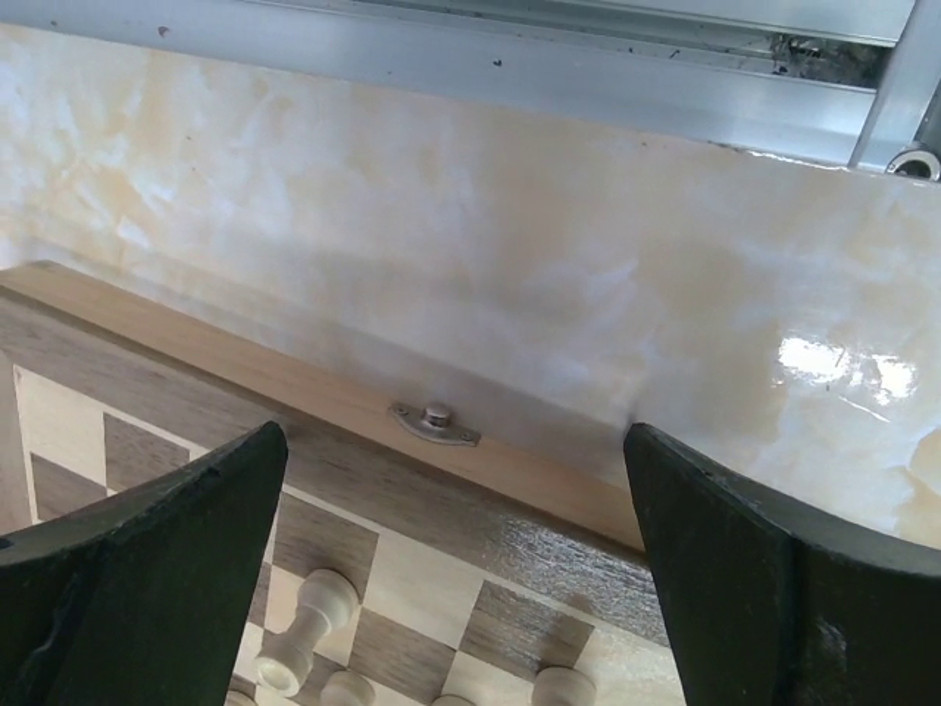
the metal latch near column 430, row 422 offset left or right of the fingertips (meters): 0.007 left
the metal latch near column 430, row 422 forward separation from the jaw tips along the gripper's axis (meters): 0.008
